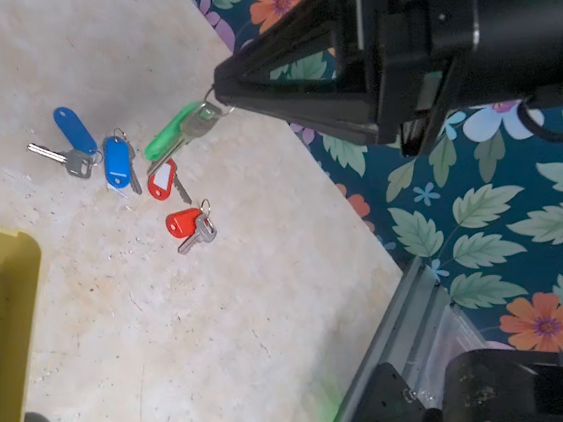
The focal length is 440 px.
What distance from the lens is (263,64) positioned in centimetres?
22.2

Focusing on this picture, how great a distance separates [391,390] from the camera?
0.472 meters

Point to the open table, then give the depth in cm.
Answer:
(163,406), 28.7 cm

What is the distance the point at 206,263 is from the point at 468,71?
0.814 feet

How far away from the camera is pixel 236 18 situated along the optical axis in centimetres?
65.2

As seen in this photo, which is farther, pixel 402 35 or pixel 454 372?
pixel 454 372

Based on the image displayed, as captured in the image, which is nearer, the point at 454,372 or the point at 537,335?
the point at 454,372

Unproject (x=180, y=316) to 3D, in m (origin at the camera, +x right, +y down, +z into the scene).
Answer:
(-0.080, 0.078, 0.336)

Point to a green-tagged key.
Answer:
(171,131)

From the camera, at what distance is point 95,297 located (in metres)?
0.288

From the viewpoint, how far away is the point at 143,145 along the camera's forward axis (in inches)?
15.91

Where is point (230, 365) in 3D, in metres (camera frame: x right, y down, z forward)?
(-0.042, 0.118, 0.350)

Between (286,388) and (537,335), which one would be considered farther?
(537,335)

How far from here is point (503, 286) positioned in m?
0.666

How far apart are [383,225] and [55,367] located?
534mm

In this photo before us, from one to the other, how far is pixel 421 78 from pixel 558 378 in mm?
228

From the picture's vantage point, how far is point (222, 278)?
1.285 ft

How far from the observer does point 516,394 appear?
319 millimetres

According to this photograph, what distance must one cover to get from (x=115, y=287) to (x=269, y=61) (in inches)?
7.25
